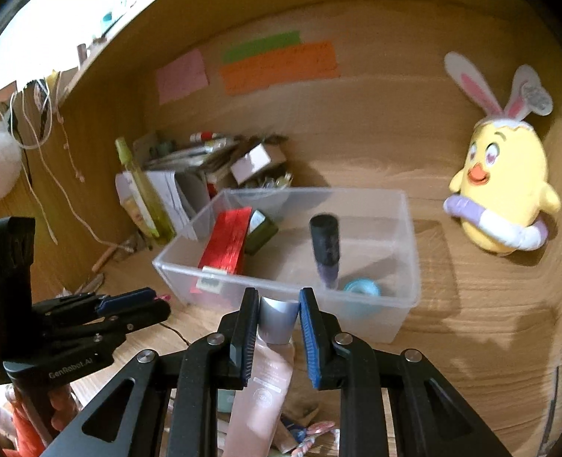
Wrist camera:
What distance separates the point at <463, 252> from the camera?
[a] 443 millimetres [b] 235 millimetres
b
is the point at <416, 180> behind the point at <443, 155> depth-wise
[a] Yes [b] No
a
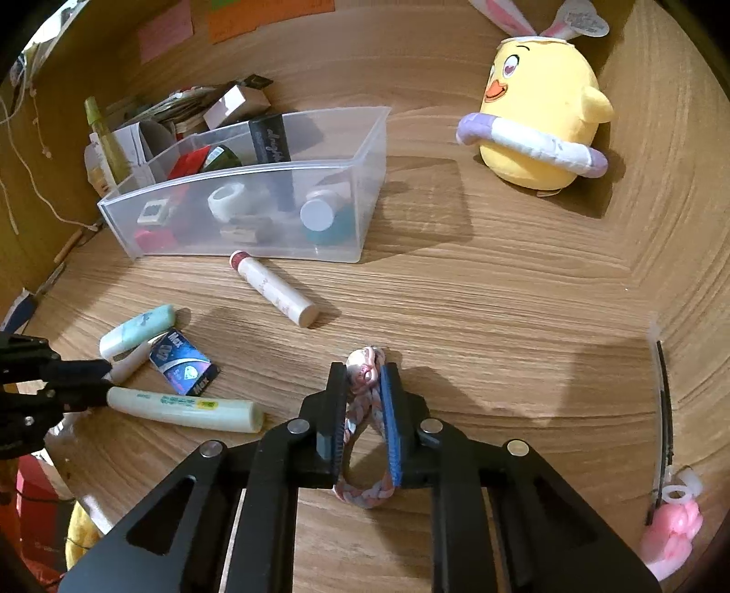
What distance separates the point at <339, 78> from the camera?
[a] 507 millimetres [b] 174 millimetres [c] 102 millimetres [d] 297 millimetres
d
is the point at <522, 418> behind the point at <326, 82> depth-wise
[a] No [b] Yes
a
